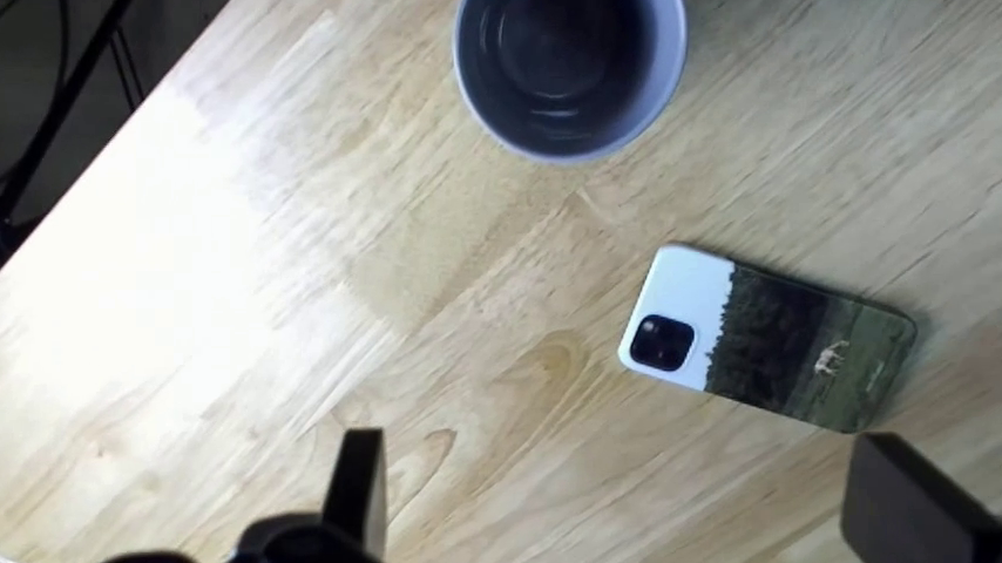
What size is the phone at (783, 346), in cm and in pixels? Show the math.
Real size ≈ 14.9 cm
Edge pixels: (638, 301), (893, 381)
Size in the image = √((893 − 638)² + (381 − 301)²) = 267 px
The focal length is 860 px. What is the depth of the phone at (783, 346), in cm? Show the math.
Depth = focal length × real size / size in the image = 860 × 14.9 / 267 = 48.0 cm
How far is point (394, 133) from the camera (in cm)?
45.3
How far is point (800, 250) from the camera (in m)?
0.462
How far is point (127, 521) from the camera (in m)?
0.560
